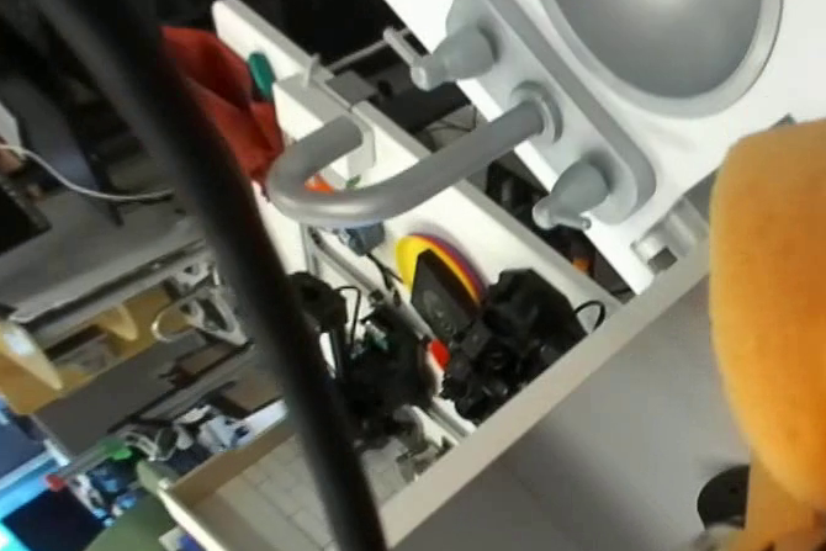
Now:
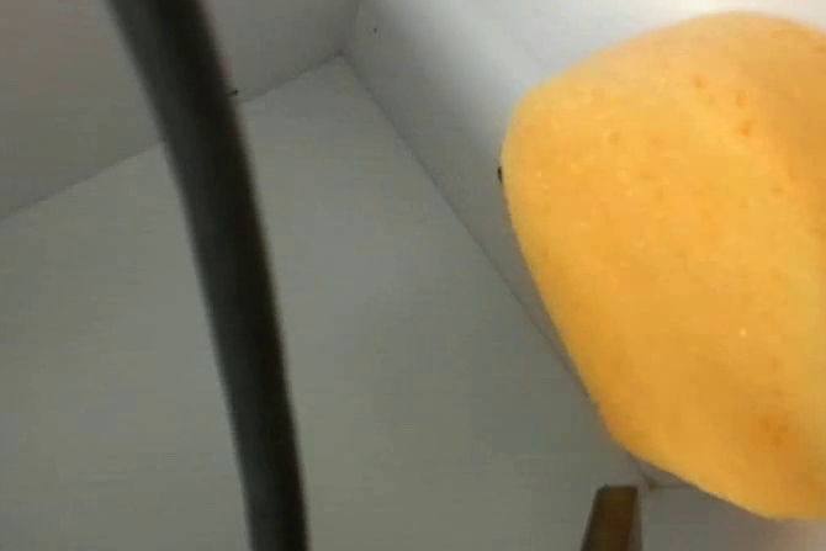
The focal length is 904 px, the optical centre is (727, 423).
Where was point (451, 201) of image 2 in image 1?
[580, 545]
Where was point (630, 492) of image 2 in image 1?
on the gripper
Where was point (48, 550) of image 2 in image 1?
out of view
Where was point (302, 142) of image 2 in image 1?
[472, 526]
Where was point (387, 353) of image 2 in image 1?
out of view
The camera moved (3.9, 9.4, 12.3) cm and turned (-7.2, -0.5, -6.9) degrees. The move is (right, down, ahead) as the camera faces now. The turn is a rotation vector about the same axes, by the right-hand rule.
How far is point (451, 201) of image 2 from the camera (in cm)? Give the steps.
Same point in image 1: (580, 545)
Lens distortion: small
Without the rotation = (580, 545) rotated by (7.2, 0.5, 6.9) degrees = (583, 413)
Disparity in y = 413 - 201 = 212 px
Pixels from centre = 413 - 423 = -10 px
Depth = (focal length * move down - pixels from centre * move ahead) / disparity = (904 * 9.4 - (-10) * 12.3) / 212 = (8497.6 - (-123)) / 212 = 8620.6 / 212 = 40.7 cm
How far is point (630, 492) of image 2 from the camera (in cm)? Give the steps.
Same point in image 1: it moves with the camera, so can't triangulate
Estimated depth: about 14.9 cm
